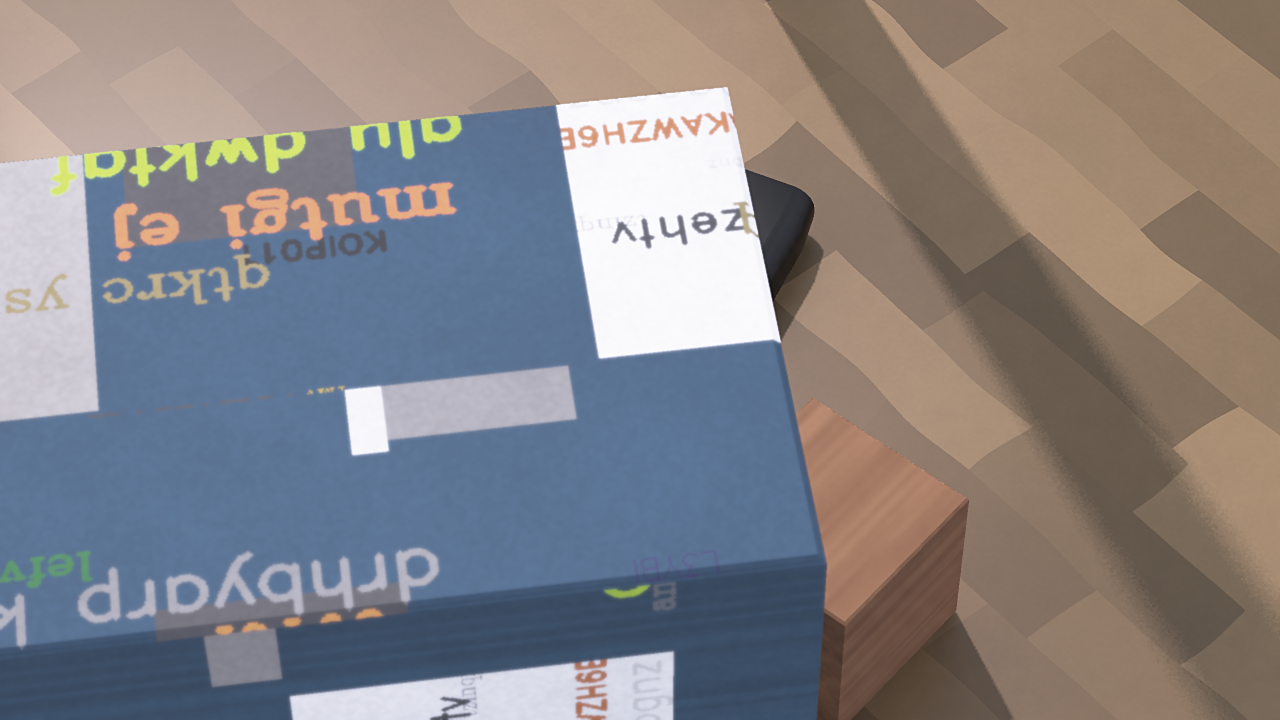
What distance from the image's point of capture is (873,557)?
1.688 ft

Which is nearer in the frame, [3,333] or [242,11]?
[3,333]

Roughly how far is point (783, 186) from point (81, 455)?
0.232 metres

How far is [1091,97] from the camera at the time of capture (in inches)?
23.84

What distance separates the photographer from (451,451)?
36.6 cm

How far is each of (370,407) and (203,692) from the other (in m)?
0.033

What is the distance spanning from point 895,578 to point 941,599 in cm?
2.3

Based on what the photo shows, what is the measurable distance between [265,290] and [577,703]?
0.053 m

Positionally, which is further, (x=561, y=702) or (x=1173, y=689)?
(x=1173, y=689)

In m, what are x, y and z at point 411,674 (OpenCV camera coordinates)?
(-0.022, 0.031, 0.363)

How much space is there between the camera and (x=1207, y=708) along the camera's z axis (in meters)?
0.532

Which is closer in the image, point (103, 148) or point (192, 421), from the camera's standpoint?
point (192, 421)

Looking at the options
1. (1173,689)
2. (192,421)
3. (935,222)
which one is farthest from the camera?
(935,222)

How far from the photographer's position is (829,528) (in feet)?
1.698

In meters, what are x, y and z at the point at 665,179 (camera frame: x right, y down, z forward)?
(0.003, -0.019, 0.388)

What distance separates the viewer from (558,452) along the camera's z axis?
0.366m

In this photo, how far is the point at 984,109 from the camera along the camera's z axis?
604mm

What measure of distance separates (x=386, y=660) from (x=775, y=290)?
0.727ft

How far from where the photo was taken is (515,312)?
1.235ft

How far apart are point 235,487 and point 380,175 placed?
42 millimetres

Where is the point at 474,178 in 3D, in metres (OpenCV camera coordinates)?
(-0.017, -0.019, 0.388)

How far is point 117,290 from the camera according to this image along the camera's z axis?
37.8cm

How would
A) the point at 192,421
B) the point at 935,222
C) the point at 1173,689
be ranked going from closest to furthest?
the point at 192,421 < the point at 1173,689 < the point at 935,222
